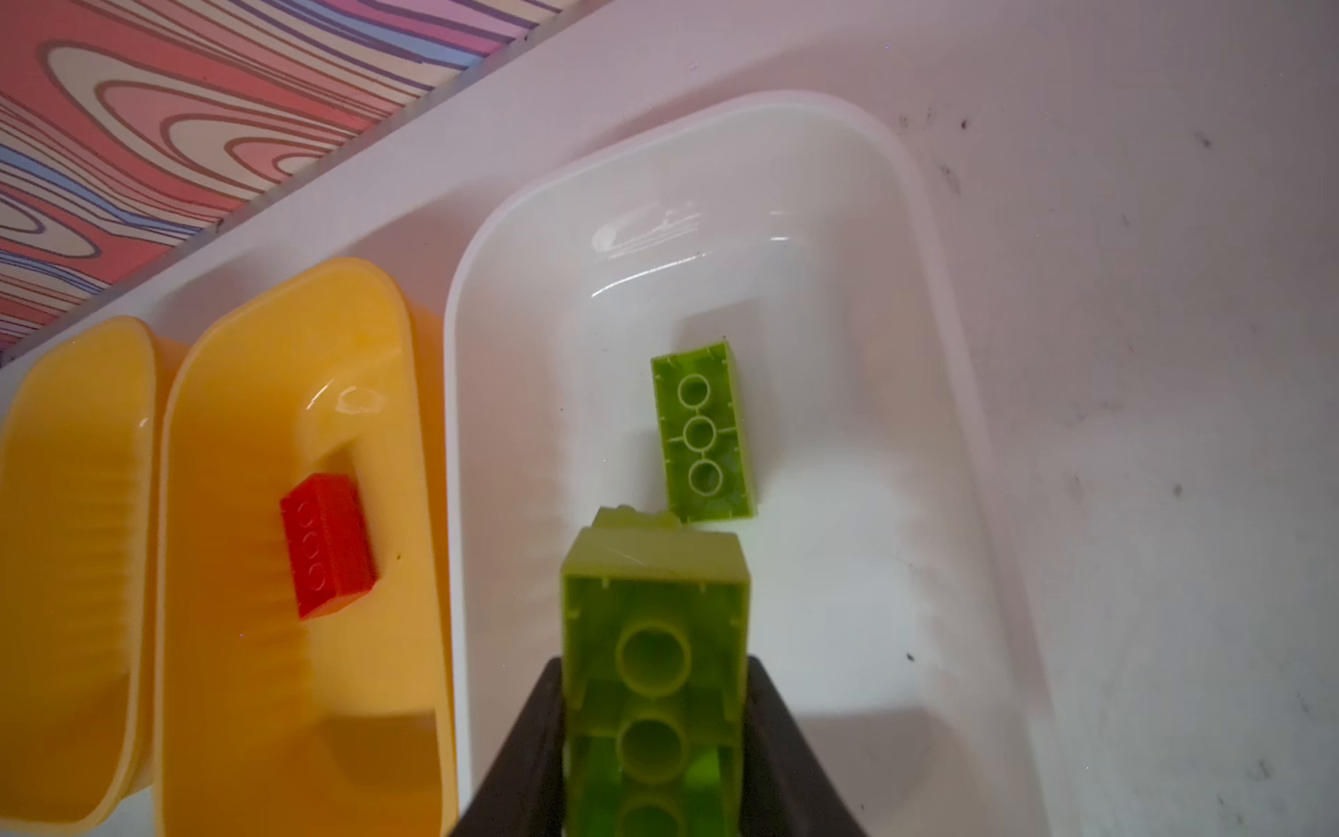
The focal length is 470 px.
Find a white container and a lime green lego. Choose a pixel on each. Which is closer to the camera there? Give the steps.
White container: at (464, 347), depth: about 17.9 cm
Lime green lego: at (656, 637), depth: about 7.8 cm
Depths: 7.8 < 17.9
Closer to the camera: lime green lego
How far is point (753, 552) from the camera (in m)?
0.19
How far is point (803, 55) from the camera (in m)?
0.21
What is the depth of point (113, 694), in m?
0.31
